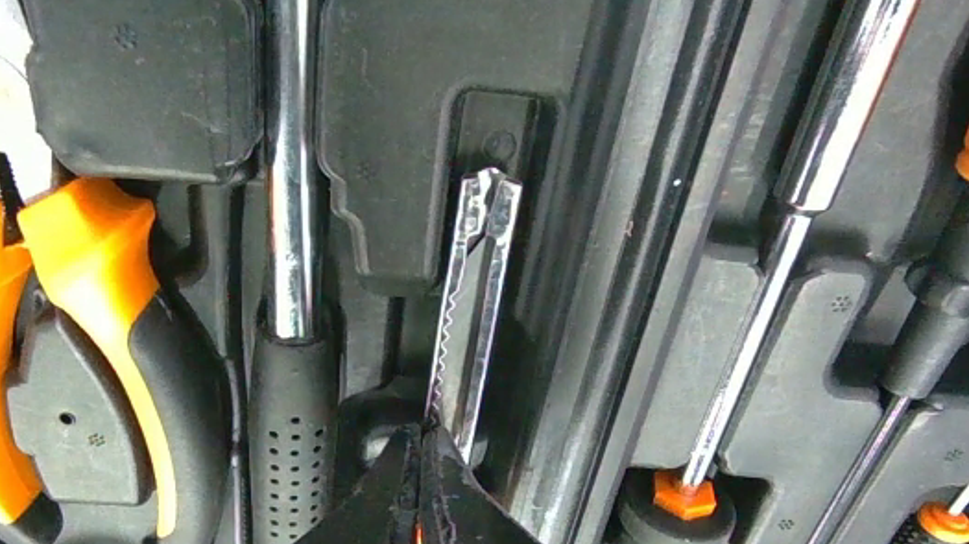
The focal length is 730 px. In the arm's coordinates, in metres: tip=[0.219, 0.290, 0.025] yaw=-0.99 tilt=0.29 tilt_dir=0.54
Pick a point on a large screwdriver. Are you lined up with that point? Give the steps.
Large screwdriver: pixel (875, 15)
Where the gripper would land: (422, 409)
Offset right in the image ~ 0.066 m
Offset up in the image ~ 0.081 m
Image right, in the arm's axes = (cos(yaw), sin(yaw)) = (cos(-0.99), sin(-0.99)) = (0.549, -0.836)
Image up, in the arm's axes = (-sin(yaw), cos(yaw)) = (0.836, 0.549)
Move = offset right * image right + offset up * image up = 0.066 * (0.549, -0.836) + 0.081 * (0.836, 0.549) = (0.104, -0.011) m
New position = tip + move = (0.219, 0.290) + (0.104, -0.011) = (0.323, 0.279) m
Distance to move = sqrt(0.104**2 + (-0.011)**2) = 0.105 m
Lined up (within 0.02 m)? 0.105 >= 0.02, so no
